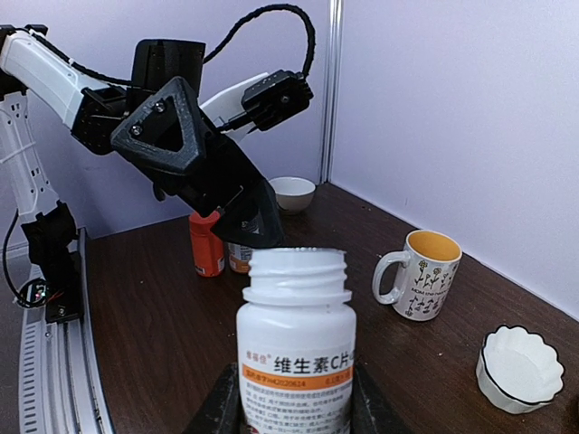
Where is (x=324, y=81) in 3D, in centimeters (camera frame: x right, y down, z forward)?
(9.3, -40.4, 86.9)

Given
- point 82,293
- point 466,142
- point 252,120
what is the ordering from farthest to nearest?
point 466,142, point 82,293, point 252,120

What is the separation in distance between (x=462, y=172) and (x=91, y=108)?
0.68 m

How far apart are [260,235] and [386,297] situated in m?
0.29

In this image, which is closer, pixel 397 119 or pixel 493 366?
pixel 493 366

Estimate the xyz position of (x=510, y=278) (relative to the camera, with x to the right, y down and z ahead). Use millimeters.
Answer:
(473, 139, 545)

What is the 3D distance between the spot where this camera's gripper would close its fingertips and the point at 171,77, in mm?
267

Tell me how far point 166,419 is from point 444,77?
0.78m

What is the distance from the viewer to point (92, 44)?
18.96 inches

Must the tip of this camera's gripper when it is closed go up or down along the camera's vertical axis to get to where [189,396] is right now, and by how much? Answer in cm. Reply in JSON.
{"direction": "down", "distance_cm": 16.0}

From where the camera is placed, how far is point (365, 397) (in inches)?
2.62

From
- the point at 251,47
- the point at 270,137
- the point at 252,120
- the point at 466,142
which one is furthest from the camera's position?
the point at 270,137

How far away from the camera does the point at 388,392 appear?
1.056ft

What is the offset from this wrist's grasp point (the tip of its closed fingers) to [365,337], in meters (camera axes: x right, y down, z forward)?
(0.100, 0.120, 0.315)

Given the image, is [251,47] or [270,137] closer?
[251,47]

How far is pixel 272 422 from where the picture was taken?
64 mm

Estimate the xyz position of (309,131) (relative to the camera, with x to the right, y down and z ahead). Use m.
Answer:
(0.049, -0.255, 0.913)

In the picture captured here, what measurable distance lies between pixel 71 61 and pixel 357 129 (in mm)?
729

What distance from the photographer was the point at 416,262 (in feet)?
1.29

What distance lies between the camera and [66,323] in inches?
14.58

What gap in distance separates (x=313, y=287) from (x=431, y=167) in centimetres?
69.0

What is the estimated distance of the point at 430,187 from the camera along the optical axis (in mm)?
687

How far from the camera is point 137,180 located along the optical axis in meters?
0.67

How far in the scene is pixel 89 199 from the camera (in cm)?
61.0

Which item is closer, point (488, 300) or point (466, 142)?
point (488, 300)

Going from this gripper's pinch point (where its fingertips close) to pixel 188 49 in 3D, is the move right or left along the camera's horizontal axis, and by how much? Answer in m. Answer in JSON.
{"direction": "left", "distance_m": 0.099}

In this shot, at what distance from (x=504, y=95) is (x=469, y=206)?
0.838 ft
